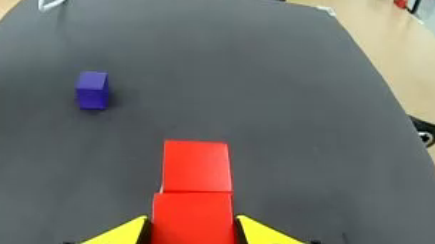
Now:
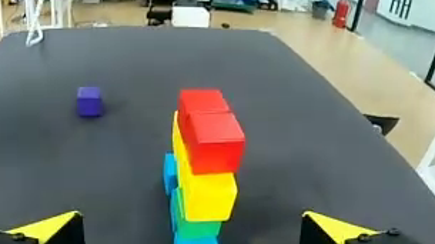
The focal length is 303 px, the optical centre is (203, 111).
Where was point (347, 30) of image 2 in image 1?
[407, 11]
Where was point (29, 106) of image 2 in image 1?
[29, 89]
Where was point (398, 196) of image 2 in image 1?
out of view
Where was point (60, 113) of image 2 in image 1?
[63, 102]
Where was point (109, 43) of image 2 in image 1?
[137, 11]
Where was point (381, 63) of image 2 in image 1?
out of view
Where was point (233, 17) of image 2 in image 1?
out of view
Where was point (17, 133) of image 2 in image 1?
[10, 124]
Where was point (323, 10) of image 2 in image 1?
out of view
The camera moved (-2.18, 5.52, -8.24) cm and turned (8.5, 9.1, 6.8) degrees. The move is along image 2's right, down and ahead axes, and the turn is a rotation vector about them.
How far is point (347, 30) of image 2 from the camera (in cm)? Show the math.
Match in image 1: (407, 11)
Lens distortion: too large to triangulate
Estimated depth ≈ 417.1 cm
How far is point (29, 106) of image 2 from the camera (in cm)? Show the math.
Match in image 1: (29, 89)
Lens distortion: too large to triangulate
Estimated depth ≈ 37.6 cm
